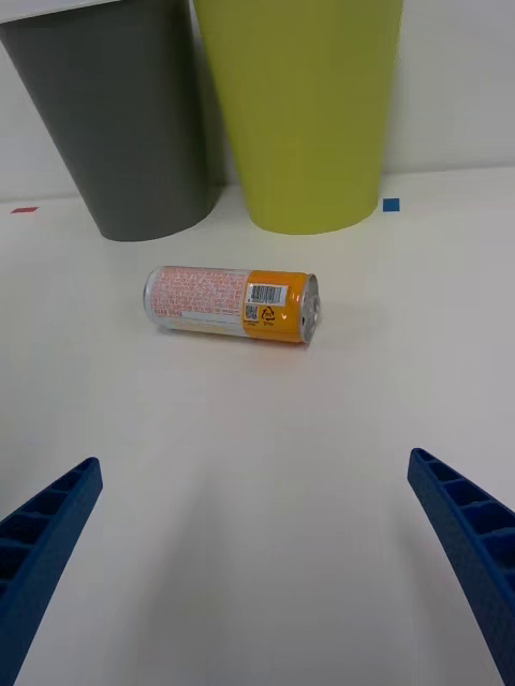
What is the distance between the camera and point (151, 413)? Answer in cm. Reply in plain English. About 29.4 centimetres.
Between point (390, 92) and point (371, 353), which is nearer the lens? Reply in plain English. It's point (371, 353).
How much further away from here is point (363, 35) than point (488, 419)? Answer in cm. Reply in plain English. About 9.6 centimetres further away.
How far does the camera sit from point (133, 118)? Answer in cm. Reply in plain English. It's about 42.5 centimetres away.
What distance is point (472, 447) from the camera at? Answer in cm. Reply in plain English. Looks like 23.9 centimetres.
